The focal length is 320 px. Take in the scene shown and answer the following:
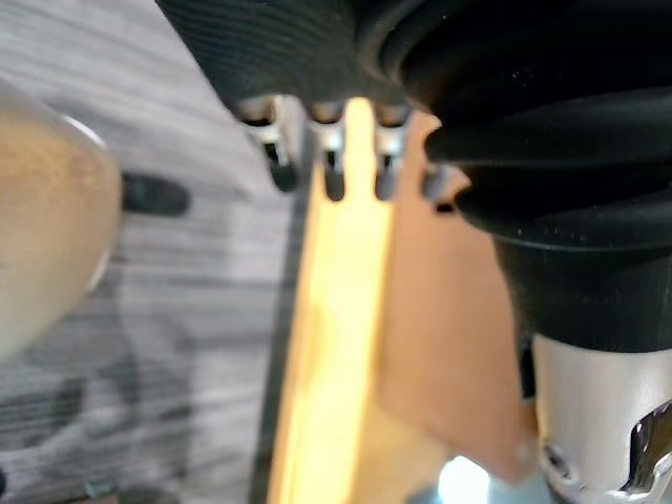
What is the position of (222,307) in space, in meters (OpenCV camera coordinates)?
(-0.239, 0.087, 0.612)

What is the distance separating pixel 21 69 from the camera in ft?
1.359

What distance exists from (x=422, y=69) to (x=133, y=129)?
0.581 m

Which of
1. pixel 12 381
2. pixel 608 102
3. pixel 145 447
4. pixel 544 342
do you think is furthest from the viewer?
pixel 145 447

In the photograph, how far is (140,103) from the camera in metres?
0.500

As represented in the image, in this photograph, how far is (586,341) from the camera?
0.200 feet

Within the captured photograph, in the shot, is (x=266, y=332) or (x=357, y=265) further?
(x=266, y=332)

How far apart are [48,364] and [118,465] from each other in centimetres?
20.8

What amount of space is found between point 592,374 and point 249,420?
2.402 feet

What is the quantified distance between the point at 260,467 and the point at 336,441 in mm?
269

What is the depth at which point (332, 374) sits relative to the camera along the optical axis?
1.738ft

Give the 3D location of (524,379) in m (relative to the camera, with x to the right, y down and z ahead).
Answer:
(0.044, 0.029, 0.079)

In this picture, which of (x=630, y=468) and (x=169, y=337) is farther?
(x=169, y=337)

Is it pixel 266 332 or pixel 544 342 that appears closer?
pixel 544 342

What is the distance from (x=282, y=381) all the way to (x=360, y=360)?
0.243m

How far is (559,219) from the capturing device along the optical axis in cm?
5.5

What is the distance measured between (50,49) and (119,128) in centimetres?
12.0

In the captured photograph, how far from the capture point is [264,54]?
0.077m

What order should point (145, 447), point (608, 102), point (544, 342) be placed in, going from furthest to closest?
1. point (145, 447)
2. point (544, 342)
3. point (608, 102)

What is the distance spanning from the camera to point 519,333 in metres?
0.077

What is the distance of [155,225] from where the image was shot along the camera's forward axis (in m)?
0.530

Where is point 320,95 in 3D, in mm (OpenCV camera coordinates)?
(-8, -49, 94)

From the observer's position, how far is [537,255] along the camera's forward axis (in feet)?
0.205
